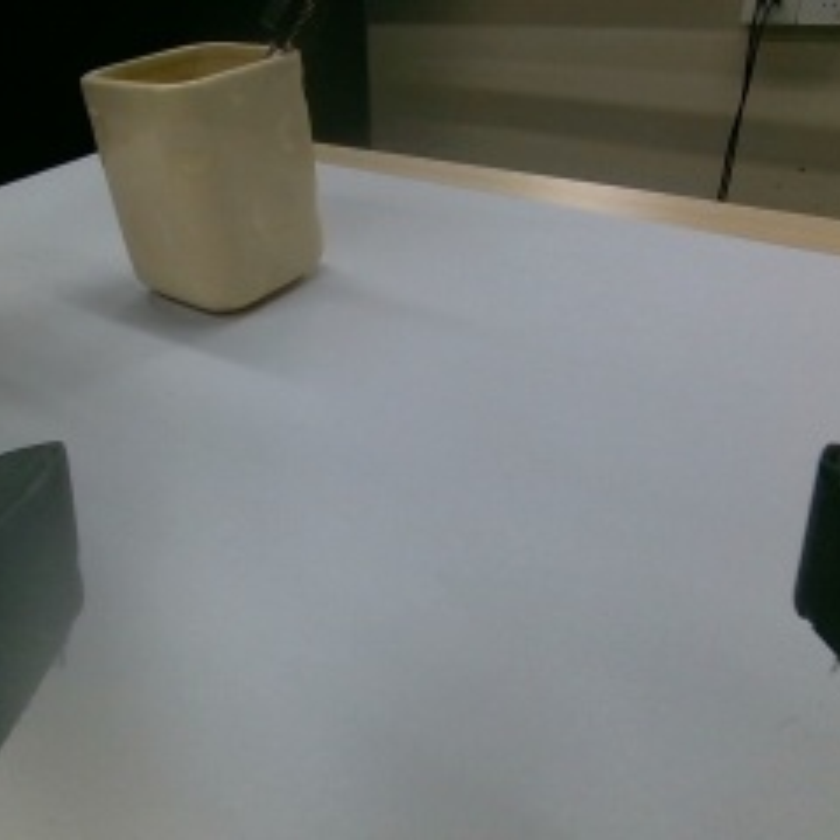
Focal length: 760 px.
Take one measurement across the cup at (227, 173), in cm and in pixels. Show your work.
True size ≈ 10.0 cm
Opposite edges: (114, 202), (314, 152)
Apparent size = √((314 − 114)² + (202 − 152)²) = 206 px
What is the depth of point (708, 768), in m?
0.17
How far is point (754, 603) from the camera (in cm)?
20.7
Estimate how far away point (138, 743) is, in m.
0.19
